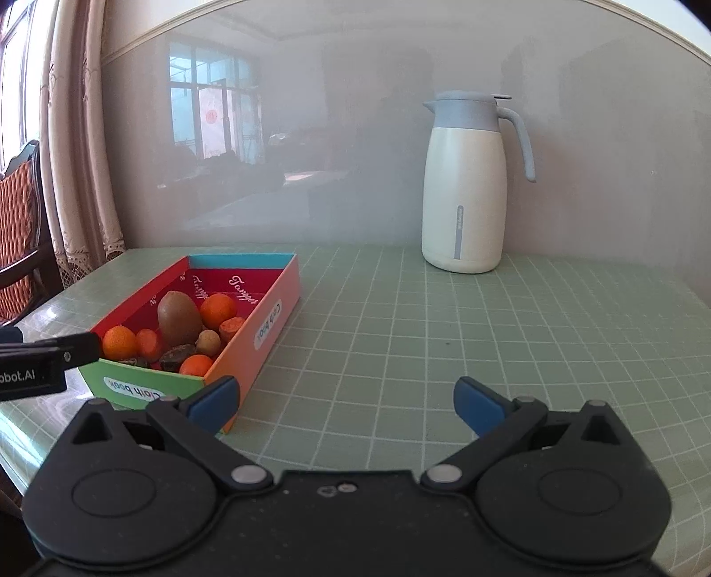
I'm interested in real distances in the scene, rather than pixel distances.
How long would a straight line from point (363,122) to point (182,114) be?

38.9 cm.

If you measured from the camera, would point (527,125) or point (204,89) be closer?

Point (527,125).

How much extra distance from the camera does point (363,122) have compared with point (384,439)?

28.7 cm.

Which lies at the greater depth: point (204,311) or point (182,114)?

Point (182,114).

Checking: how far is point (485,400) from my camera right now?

10.2 cm.

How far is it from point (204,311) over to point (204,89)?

50.0 cm.

